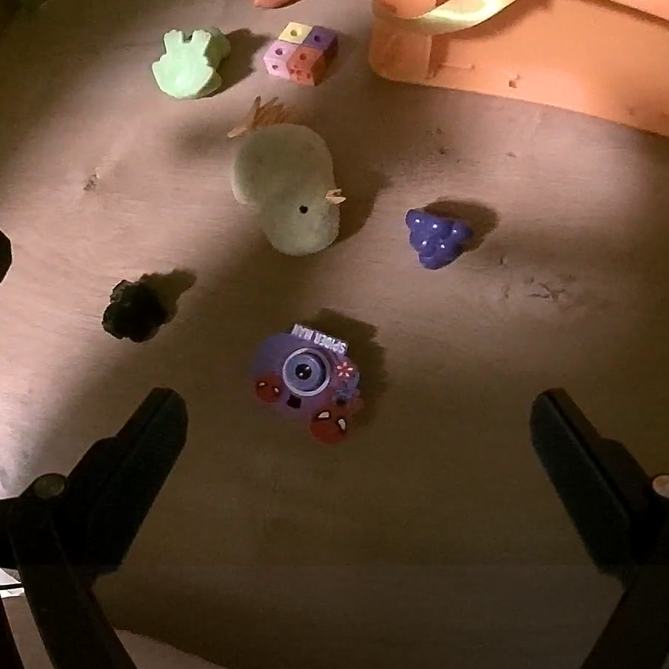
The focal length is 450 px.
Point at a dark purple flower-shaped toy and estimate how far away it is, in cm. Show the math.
Position in the image: (439, 241)
Opposite edges: (409, 234), (462, 250)
Apparent span = sqrt((462 - 409)**2 + (250 - 234)**2) = 55 px
Physical span ~ 3.2 cm
Distance from the camera = focal length * physical span / apparent span = 450 * 3.2 / 55 = 26.2 cm
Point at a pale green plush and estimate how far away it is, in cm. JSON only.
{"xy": [186, 71], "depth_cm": 28.7}
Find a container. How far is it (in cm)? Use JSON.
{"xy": [657, 18], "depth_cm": 19.1}
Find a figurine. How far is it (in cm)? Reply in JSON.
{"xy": [284, 178], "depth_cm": 23.9}
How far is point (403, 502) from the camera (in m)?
0.225
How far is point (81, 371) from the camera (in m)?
0.240
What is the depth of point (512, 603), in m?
0.201
